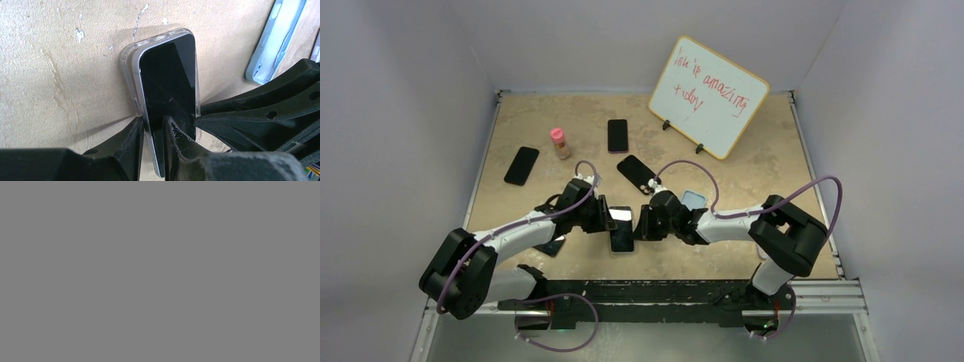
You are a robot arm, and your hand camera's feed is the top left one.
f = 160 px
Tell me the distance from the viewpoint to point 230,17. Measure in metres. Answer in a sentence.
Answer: The range from the camera to point 230,17 is 0.185 m.
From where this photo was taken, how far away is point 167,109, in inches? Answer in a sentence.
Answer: The distance from the camera to point 167,109 is 6.2 in.
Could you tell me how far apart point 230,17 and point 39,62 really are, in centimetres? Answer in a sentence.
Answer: A string stretched from point 230,17 to point 39,62 would measure 19.0 cm.
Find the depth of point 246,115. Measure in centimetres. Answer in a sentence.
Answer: The camera sees point 246,115 at a depth of 15.4 cm.
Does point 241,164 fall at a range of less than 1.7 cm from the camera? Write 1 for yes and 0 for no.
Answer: 0
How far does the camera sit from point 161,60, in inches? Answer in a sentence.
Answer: The range from the camera to point 161,60 is 5.4 in.
